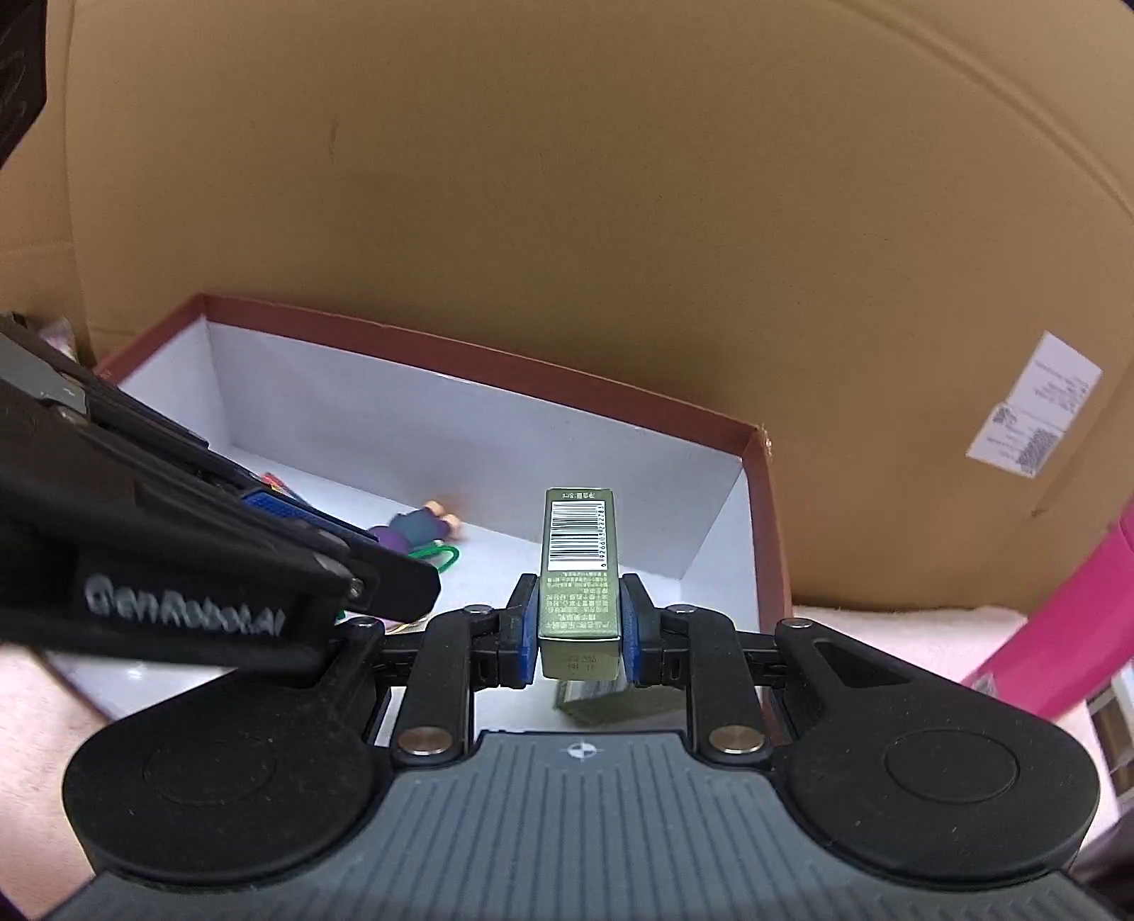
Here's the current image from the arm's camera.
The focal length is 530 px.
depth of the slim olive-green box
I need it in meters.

0.119 metres

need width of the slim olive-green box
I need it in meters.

0.019 metres

